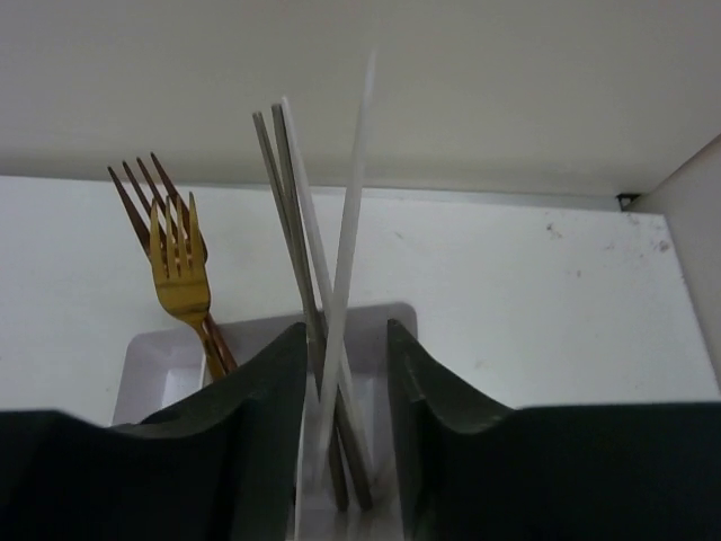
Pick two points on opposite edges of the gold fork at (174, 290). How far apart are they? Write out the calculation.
Actual size ~ 2.2 cm
Endpoints: (156, 294), (207, 285)
Size in the image = sqrt((207 - 156)**2 + (294 - 285)**2) = 52 px
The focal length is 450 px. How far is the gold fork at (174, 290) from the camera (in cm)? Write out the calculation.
Distance = focal length * actual size / size in the image = 450 * 2.2 / 52 = 19.0 cm
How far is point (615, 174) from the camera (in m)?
0.384
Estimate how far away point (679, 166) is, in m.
0.373
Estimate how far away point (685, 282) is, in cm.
36.9
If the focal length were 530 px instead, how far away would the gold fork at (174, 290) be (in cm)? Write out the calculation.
Distance = focal length * actual size / size in the image = 530 * 2.2 / 52 = 22.4 cm
